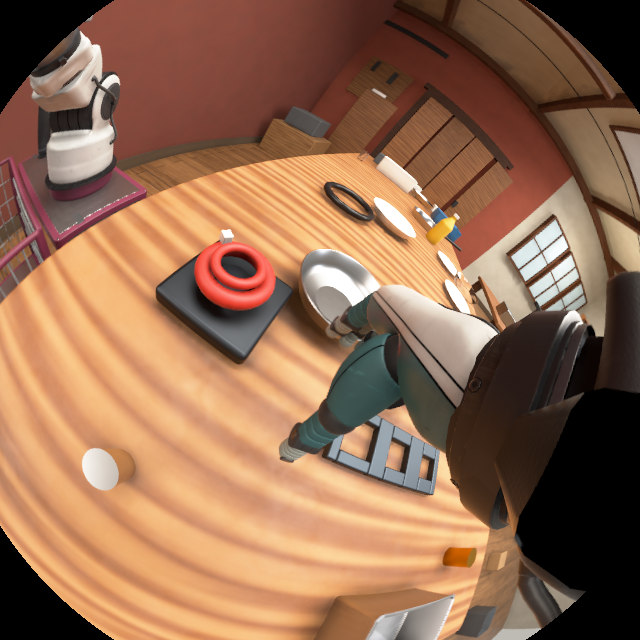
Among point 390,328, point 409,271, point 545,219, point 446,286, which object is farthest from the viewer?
point 545,219

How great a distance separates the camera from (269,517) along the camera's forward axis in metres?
0.177

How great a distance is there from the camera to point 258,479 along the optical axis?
197 mm

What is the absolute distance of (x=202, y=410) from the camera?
206 mm

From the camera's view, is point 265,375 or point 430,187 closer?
point 265,375

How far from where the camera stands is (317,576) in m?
0.148

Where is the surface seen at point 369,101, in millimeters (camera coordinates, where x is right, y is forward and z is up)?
(854, 2608, 3768)

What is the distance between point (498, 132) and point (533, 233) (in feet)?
7.321

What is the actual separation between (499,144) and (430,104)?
153.4 cm

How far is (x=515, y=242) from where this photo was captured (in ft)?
11.617

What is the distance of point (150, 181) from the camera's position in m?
1.371

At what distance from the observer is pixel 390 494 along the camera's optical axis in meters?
0.260

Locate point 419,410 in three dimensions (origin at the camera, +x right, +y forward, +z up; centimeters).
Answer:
(3.1, 6.4, -2.8)

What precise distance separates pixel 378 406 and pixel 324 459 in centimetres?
20.9

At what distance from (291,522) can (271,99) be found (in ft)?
13.189

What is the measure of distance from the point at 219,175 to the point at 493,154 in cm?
490.3

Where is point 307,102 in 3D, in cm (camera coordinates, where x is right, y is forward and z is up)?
(-23.2, 289.6, 404.4)

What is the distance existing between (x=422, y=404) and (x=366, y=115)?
459.3cm

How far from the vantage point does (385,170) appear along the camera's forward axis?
1.581m

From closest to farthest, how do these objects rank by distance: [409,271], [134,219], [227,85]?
[134,219]
[409,271]
[227,85]

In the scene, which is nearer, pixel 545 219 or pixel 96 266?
pixel 96 266

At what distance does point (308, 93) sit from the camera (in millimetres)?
2640

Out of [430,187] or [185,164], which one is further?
[430,187]
